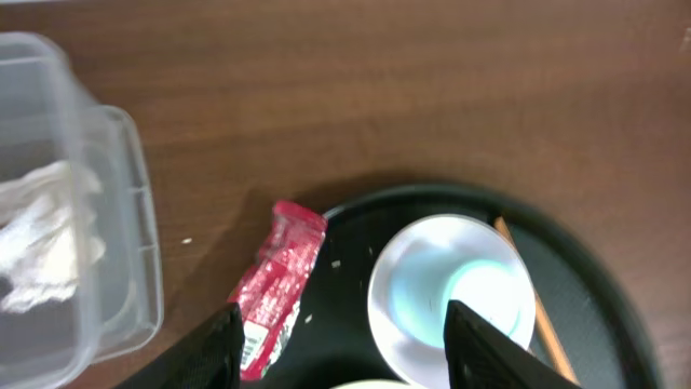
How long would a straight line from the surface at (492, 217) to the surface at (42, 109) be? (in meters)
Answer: They're about 0.368 meters apart.
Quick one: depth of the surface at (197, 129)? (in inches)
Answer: Roughly 11.9 inches.
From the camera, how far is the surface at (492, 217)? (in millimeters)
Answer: 307 millimeters, roughly.
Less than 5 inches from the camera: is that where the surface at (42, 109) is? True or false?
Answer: False
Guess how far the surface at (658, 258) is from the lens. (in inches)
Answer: 13.0 inches.
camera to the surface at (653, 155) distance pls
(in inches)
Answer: 14.0 inches or so.
